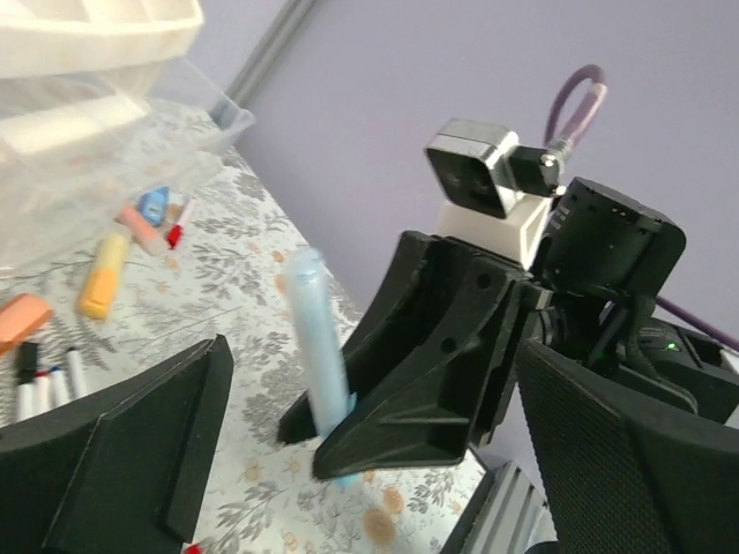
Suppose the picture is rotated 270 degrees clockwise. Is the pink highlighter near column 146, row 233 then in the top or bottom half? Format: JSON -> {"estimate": "bottom"}
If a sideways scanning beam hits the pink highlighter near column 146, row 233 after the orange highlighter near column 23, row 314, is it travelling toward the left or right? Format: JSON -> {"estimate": "right"}
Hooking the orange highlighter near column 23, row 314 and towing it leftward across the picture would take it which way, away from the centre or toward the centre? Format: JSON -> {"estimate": "away from the centre"}
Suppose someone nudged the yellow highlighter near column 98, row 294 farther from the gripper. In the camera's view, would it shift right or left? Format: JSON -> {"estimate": "left"}
